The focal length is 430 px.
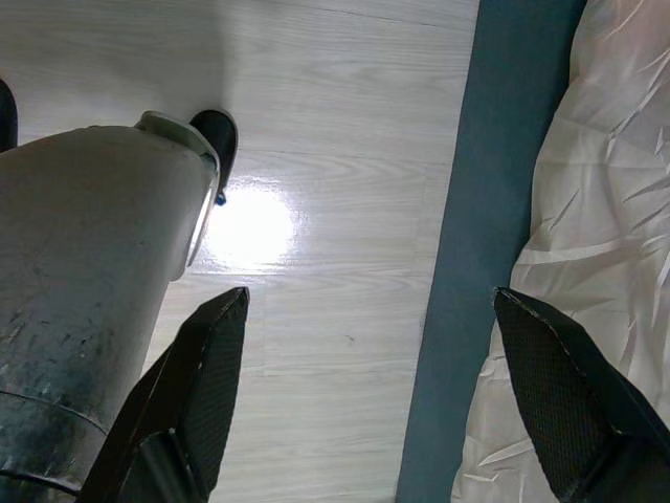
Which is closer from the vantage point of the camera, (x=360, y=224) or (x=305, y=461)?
(x=360, y=224)

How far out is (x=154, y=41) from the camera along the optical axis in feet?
1.684

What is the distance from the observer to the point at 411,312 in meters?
0.723

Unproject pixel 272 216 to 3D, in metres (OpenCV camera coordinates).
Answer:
(-0.085, -0.045, 0.622)

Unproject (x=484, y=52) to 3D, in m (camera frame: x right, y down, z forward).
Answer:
(0.204, -0.257, 0.557)

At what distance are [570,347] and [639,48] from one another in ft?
1.192

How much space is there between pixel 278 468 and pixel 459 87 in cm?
75.1

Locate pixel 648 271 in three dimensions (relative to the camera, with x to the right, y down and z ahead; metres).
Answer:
(0.246, 0.019, 0.323)

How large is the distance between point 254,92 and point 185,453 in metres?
0.544

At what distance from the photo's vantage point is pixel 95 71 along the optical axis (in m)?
0.514

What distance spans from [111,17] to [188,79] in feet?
0.338

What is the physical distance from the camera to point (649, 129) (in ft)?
1.054

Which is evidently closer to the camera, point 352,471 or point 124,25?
point 124,25

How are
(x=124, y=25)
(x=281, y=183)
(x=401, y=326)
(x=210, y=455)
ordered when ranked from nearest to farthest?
1. (x=210, y=455)
2. (x=124, y=25)
3. (x=281, y=183)
4. (x=401, y=326)

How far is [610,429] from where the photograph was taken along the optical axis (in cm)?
6.7

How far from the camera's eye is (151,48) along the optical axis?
51.5cm

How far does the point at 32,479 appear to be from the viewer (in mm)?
75

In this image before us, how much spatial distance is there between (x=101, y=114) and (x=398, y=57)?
0.393 meters

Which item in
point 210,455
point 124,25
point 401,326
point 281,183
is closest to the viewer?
point 210,455

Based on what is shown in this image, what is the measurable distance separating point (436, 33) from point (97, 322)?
0.596 meters

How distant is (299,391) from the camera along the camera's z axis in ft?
2.472

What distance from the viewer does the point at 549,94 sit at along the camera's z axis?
0.449 meters
